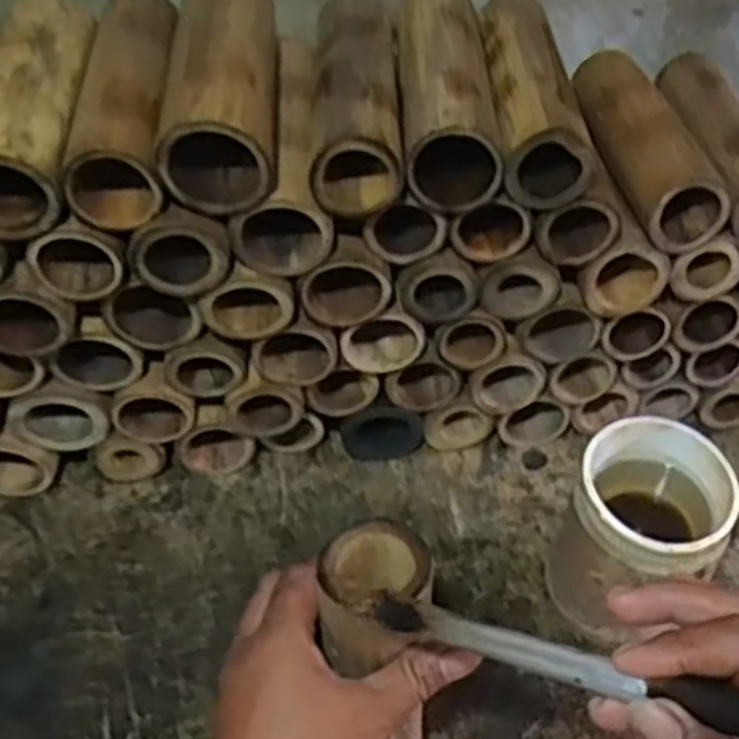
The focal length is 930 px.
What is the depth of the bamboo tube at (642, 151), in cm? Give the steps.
Opposite edges: (590, 57), (708, 241)
Real size ≈ 14.9 cm
Apparent size = √((708 - 590)² + (241 - 57)²) = 219 px
Distance from the camera = focal length · real size / apparent size = 930 · 14.9 / 219 = 63.3 cm
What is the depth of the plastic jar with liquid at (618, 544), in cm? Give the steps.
Opposite edges: (683, 423), (602, 646)
Real size ≈ 15.0 cm
Apparent size = √((683 - 602)² + (646 - 423)²) = 237 px
Distance from the camera = focal length · real size / apparent size = 930 · 15.0 / 237 = 58.9 cm
